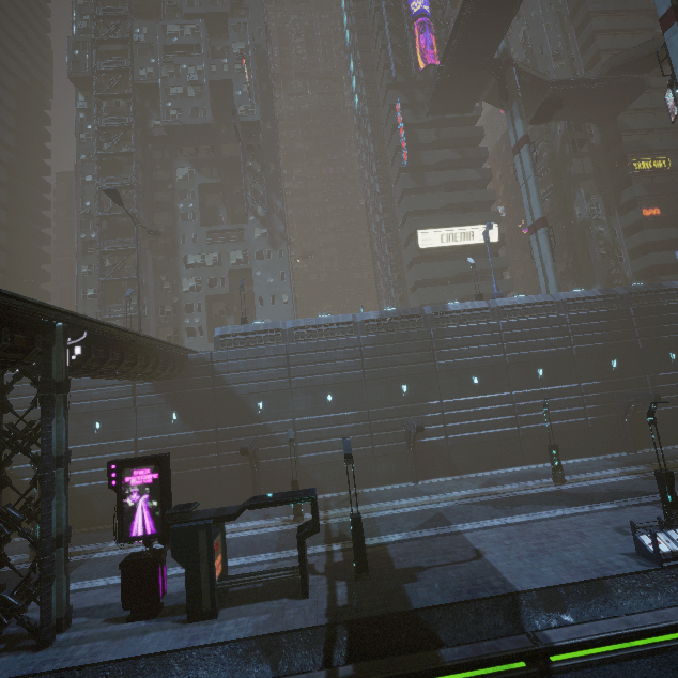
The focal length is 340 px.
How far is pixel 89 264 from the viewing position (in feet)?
138

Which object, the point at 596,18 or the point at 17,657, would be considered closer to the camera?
the point at 17,657

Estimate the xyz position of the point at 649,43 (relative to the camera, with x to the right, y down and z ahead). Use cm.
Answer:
(3041, -2894, 3341)

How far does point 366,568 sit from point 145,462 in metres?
10.1

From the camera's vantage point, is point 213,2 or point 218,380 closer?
point 218,380

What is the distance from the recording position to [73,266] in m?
73.4

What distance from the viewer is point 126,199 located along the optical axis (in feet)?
137

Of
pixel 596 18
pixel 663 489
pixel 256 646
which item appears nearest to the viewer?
pixel 256 646

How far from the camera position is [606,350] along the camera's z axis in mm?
29208

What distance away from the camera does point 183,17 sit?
1891 inches

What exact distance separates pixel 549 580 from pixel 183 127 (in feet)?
177

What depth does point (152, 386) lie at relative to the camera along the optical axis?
1051 inches

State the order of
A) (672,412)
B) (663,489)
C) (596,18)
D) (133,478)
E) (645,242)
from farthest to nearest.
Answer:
(596,18) → (645,242) → (672,412) → (663,489) → (133,478)

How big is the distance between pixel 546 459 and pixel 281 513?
21.4 m

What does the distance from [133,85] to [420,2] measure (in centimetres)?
4033

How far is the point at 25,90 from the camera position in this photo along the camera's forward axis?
5357cm

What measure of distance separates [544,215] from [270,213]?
3143 cm

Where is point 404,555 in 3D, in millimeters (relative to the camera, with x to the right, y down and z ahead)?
(3037, 9998, 15786)

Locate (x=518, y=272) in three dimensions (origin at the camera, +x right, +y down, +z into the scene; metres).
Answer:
(31.25, -11.65, 59.59)

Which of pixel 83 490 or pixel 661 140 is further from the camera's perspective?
pixel 661 140

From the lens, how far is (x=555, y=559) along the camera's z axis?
46.0 ft

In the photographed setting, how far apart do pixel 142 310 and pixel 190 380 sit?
59.6 feet

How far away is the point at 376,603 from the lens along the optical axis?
12581mm
